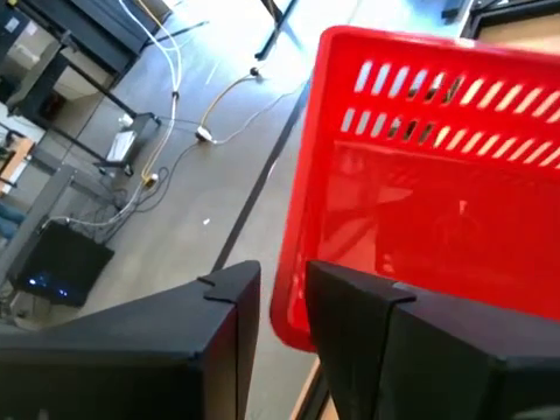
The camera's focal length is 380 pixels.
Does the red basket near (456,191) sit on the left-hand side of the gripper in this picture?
No.
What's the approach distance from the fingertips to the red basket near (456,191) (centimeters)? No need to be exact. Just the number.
12
